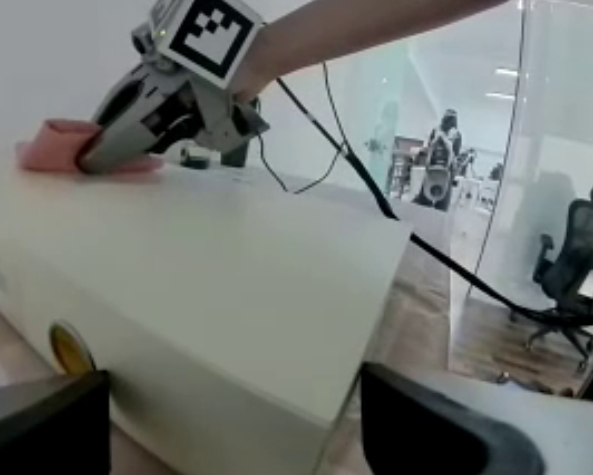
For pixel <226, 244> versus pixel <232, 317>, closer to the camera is pixel <232, 317>.
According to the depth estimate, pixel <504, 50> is 264.7cm from the camera.
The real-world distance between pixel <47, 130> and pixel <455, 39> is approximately 372.0cm.
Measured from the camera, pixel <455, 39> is 289.5cm away.
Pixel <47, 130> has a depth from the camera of 21.0cm.
